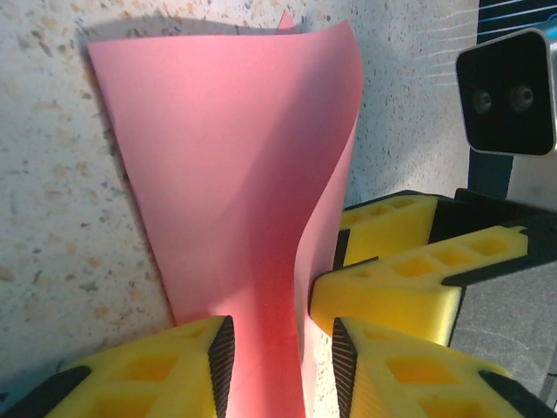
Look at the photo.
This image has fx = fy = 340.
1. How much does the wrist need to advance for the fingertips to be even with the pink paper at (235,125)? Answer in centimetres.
The axial distance from the jaws to the pink paper at (235,125) is 3.5 centimetres.
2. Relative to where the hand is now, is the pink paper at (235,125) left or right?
With the gripper as reference, the pink paper at (235,125) sits to the left.
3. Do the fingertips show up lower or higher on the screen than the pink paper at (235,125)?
The fingertips are lower in the image.
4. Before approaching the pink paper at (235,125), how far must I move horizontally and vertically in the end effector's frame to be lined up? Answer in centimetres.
In the tool frame, pointing the fingers straight at the pink paper at (235,125) calls for a shift of 1.5 centimetres to the left and 4.8 centimetres up.
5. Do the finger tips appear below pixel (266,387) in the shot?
No.
